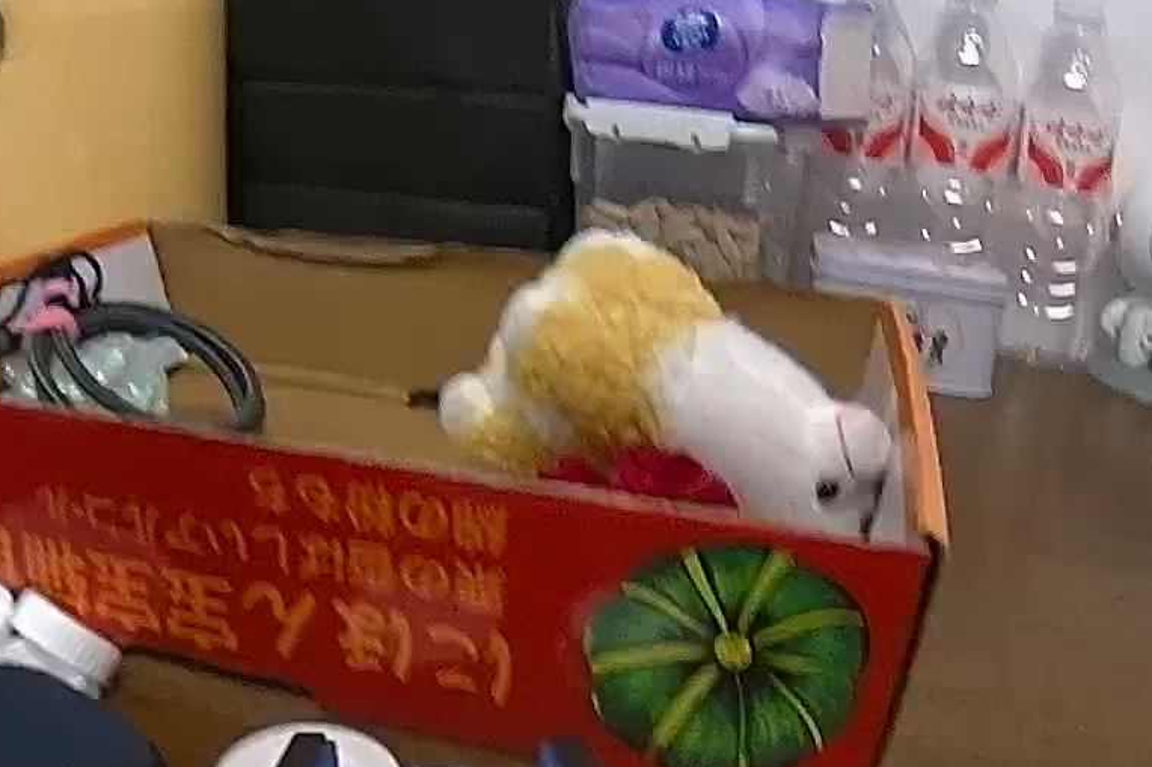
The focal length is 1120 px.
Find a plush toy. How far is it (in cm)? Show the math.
Pixel: (615, 351)
Endpoints: (494, 339), (868, 408)
Apparent size = √((868 − 494)² + (408 − 339)²) = 380 px
Actual size ≈ 10.7 cm
Distance from the camera = focal length × actual size ÷ apparent size = 1120 × 10.7 ÷ 380 = 31.5 cm
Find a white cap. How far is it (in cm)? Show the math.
Pixel: (71, 650)
Endpoints: (13, 610), (112, 677)
Apparent size = √((112 − 13)² + (677 − 610)²) = 120 px
Actual size ≈ 3.0 cm
Distance from the camera = focal length × actual size ÷ apparent size = 1120 × 3.0 ÷ 120 = 28.0 cm
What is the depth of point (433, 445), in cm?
43.3
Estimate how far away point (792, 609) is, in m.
0.216
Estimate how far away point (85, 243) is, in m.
0.446
